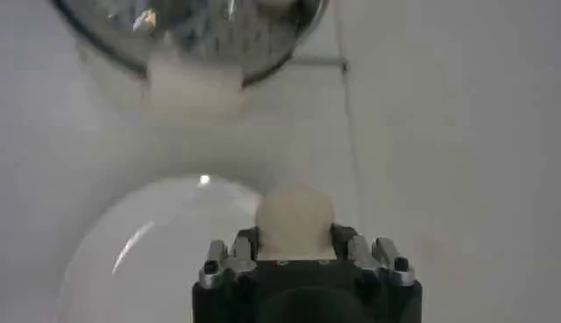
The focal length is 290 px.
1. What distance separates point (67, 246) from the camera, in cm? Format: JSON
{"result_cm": 34.2}
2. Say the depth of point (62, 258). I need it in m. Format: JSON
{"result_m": 0.338}
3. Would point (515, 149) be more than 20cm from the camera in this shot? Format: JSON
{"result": true}
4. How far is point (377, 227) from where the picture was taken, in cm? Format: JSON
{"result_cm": 51.4}
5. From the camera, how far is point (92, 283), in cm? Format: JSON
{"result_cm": 34.4}
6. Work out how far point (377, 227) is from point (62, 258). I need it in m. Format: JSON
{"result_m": 0.469}
